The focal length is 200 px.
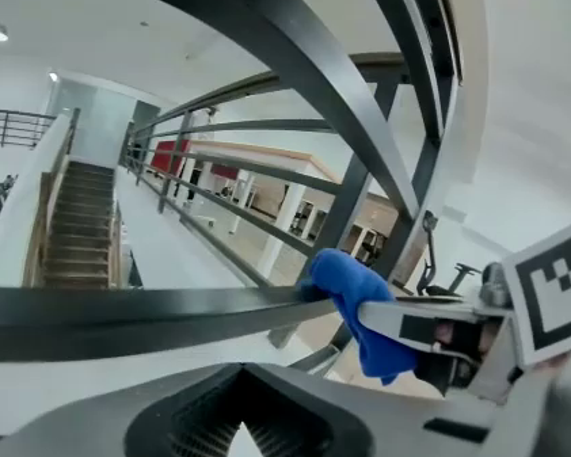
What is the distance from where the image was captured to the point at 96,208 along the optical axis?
3176 millimetres

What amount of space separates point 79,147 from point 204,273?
7172 millimetres

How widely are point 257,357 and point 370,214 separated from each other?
4.124 m

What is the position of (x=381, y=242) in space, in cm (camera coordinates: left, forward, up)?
(-181.8, 382.2, -22.0)

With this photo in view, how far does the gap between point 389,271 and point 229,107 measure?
21.940ft

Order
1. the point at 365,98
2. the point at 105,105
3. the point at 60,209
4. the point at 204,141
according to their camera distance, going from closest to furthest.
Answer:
the point at 365,98 → the point at 204,141 → the point at 60,209 → the point at 105,105

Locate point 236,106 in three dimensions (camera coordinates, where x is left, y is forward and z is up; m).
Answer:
(1.335, 5.793, 3.777)

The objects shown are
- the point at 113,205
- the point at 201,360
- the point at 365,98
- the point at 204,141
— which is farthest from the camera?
the point at 113,205

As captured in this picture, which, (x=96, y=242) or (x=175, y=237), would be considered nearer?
(x=175, y=237)

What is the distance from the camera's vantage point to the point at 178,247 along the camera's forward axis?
1.001m

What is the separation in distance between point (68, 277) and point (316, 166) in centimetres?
400.3

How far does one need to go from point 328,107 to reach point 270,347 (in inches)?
24.23

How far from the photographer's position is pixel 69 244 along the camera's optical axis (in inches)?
94.89

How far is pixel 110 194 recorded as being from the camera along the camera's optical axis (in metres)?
3.575

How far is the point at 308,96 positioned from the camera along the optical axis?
0.200 meters

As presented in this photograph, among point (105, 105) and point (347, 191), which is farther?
point (105, 105)

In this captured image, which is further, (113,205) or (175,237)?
(113,205)

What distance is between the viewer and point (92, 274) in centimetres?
250.4

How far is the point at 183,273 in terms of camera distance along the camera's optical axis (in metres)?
0.830

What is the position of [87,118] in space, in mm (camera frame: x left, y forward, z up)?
(5645, 4118, 3661)

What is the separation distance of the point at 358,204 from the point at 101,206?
16.025 feet

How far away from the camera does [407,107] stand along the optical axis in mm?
3687

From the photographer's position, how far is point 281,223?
3.271 feet
